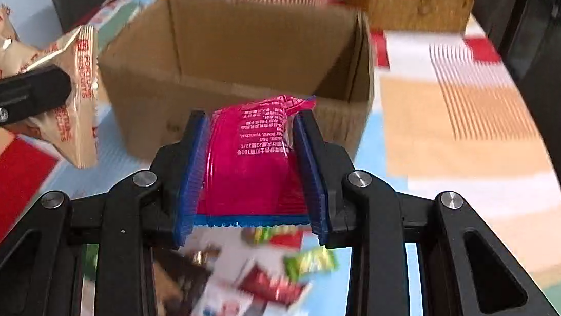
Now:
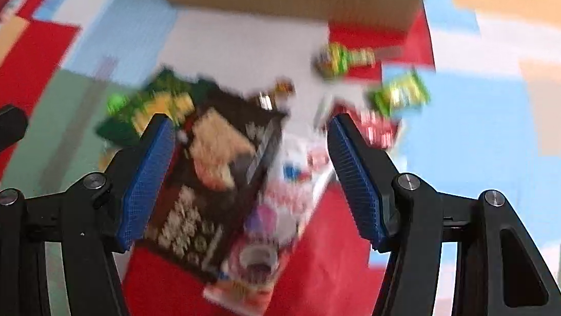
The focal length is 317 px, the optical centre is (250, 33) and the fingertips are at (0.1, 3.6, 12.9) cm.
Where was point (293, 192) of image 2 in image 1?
out of view
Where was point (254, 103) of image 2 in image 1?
[188, 258]
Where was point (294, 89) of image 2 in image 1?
[221, 252]
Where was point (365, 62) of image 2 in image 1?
[287, 233]
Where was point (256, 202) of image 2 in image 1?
out of view
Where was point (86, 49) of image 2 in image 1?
[62, 179]
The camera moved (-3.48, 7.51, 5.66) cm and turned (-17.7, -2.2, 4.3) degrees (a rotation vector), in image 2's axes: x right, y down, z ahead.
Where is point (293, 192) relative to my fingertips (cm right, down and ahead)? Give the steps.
Same point in image 1: out of view, so can't triangulate
Depth ≈ 16.9 cm
Right of the camera ≈ 2.5 cm
Down from the camera ≈ 9.3 cm
From the fingertips = (right, down, depth) − fingertips = (2.5, 9.3, 16.9) − (0.1, 3.6, 12.9) = (2.4, 5.7, 4.0) cm
Between the fingers? no
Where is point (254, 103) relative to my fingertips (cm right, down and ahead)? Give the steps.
Same point in image 1: (188, 258)
Lens distortion: too large to triangulate
Depth ≈ 20.7 cm
Right of the camera = (x − centre x) × depth / focal length = (254 − 250) × 20.7 / 317 = 0.3 cm
Down from the camera = (y − centre y) × depth / focal length = (103 − 33) × 20.7 / 317 = 4.6 cm
From the fingertips = (right, down, depth) − fingertips = (0.3, 4.6, 20.7) − (0.1, 3.6, 12.9) = (0.2, 1.0, 7.8) cm
Between the fingers? no
